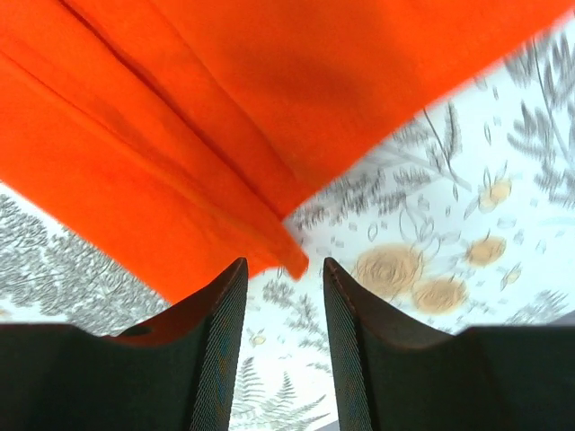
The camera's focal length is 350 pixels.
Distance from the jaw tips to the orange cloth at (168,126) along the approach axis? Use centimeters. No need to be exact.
4
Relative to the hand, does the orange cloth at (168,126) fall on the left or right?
left
